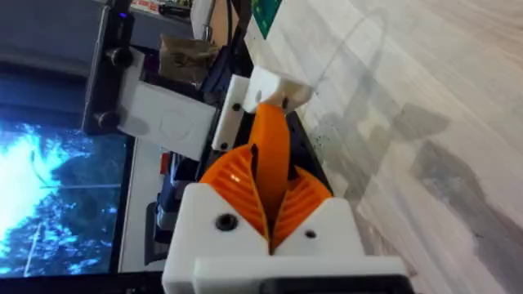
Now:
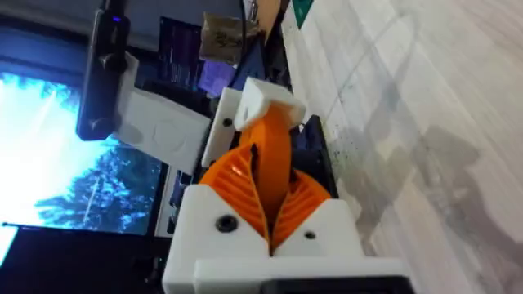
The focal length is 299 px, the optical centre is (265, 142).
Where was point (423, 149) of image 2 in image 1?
[403, 119]
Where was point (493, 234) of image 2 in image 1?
[473, 171]
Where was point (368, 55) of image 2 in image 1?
[340, 51]
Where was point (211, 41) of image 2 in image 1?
[169, 61]
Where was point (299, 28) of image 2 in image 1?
[264, 38]
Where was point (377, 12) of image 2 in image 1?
[344, 14]
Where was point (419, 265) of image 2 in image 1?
[413, 216]
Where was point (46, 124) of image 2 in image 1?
out of view
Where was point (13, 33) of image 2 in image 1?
out of view
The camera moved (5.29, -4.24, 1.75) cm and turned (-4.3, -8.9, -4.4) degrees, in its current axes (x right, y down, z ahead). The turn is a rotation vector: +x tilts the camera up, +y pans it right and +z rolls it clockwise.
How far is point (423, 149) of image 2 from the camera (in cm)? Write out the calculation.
Same point in image 1: (403, 119)
Lens distortion: small
Corrected for the turn = (403, 119) rotated by (4.3, 8.9, 4.4) degrees = (468, 107)
Disparity in x = 468 - 423 = 45 px
Pixels from centre = 468 - 265 = 203 px
Depth = (focal length × move right - pixels from centre × move ahead) / disparity = (299 × 5.29 - 203 × 1.75) / 45 = (1581.71 - 355.25) / 45 = 1226.46 / 45 = 27.3 cm
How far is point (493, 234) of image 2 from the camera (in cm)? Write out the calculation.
Same point in image 1: (473, 171)
Lens distortion: small
Corrected for the turn = (473, 171) rotated by (4.3, 8.9, 4.4) degrees = (547, 171)
Disparity in y = 171 - 234 = -63 px
Pixels from centre = 171 - 142 = 29 px
Depth = (focal length × move down - pixels from centre × move ahead) / disparity = (299 × (-4.24) - 29 × 1.75) / (-63) = (-1267.76 - 50.75) / (-63) = -1318.51 / (-63) = 20.9 cm
